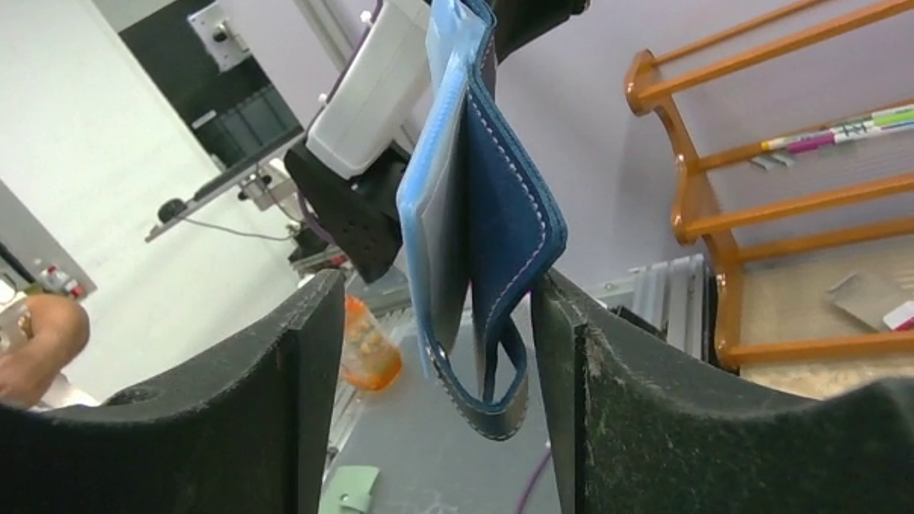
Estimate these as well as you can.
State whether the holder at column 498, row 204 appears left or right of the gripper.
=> right
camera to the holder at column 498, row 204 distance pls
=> 135 millimeters
